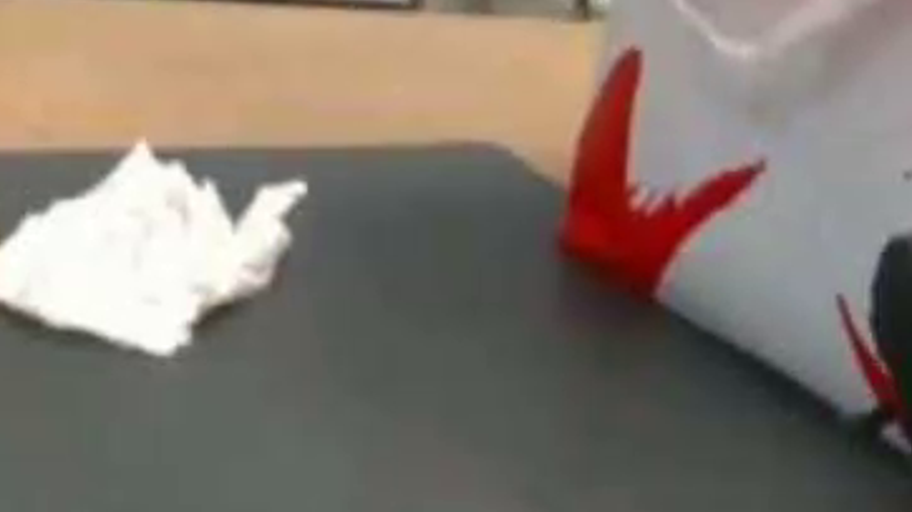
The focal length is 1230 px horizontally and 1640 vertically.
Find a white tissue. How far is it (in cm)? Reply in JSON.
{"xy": [134, 256], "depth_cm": 45.5}
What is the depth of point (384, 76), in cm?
77.5
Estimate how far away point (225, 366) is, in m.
0.43
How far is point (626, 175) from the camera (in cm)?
54.2
